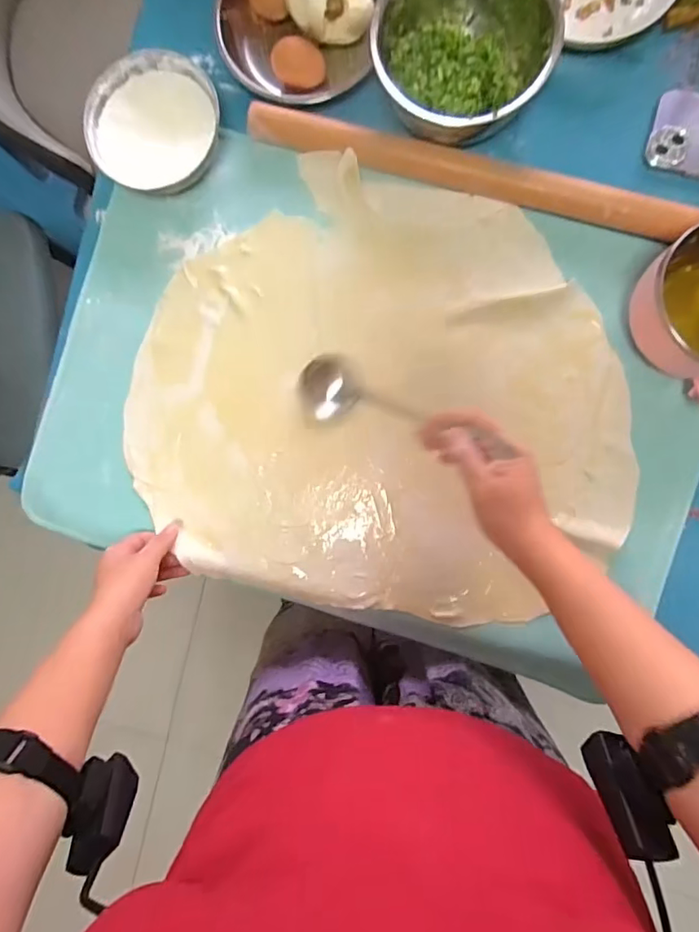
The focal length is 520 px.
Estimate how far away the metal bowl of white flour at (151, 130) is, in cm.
55.6
